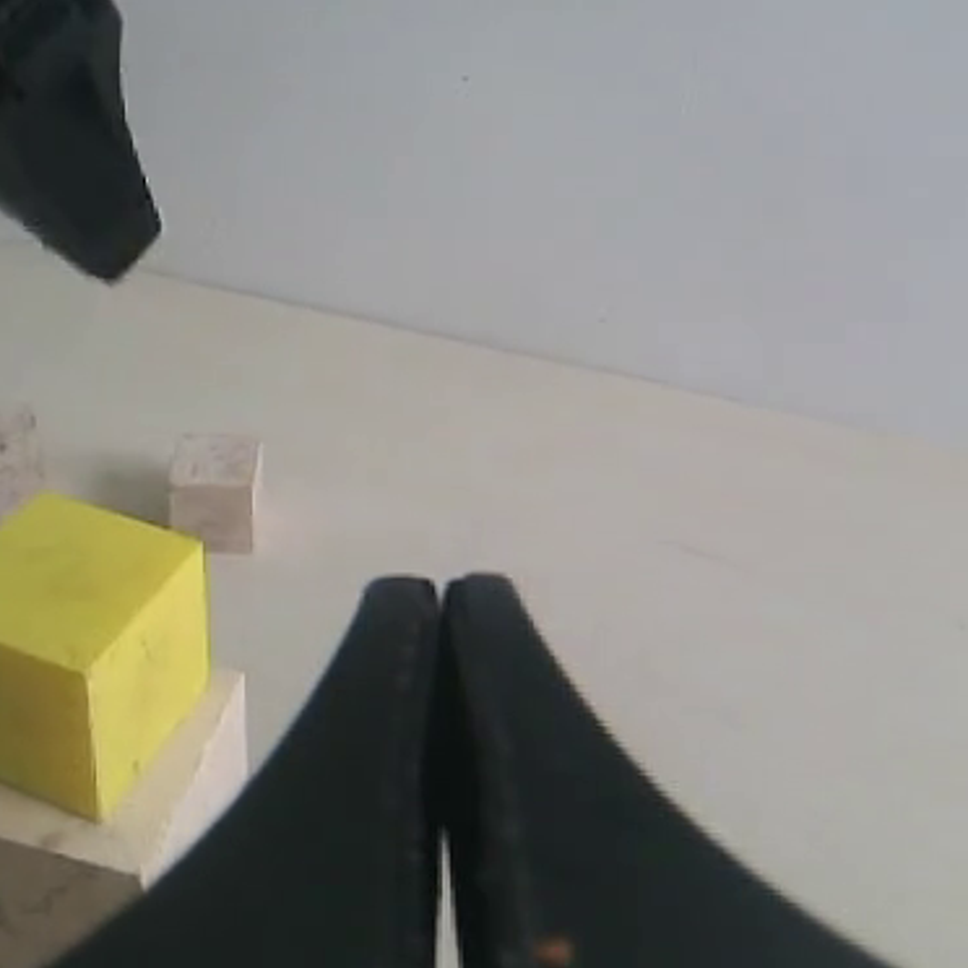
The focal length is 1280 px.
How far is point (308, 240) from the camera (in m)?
0.783
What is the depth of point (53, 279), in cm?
81.9
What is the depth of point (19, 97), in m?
0.294
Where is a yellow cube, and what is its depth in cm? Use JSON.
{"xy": [61, 644], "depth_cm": 35.6}
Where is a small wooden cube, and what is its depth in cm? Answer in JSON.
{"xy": [217, 467], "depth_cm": 59.4}
